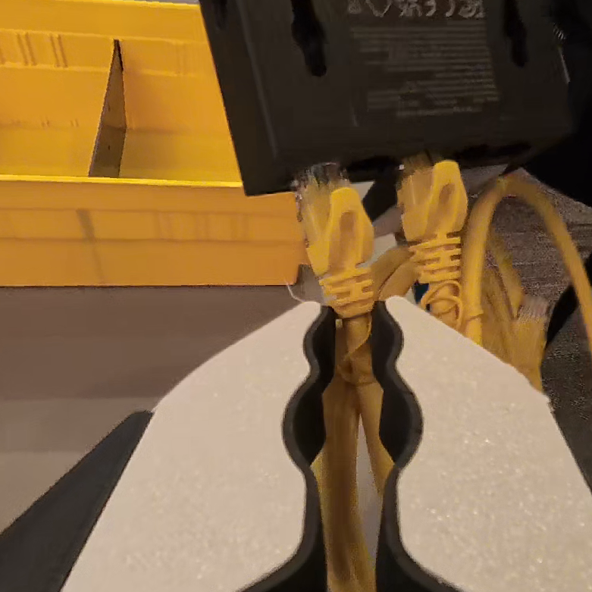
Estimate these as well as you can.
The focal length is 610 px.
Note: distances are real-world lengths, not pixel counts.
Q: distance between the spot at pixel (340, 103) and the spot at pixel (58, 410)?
31.2cm
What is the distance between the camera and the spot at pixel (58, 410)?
38.0cm
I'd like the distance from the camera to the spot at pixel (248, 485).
8.0cm
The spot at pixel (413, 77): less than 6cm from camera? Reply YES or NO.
NO
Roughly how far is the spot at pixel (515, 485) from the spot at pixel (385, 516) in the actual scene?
1.8cm
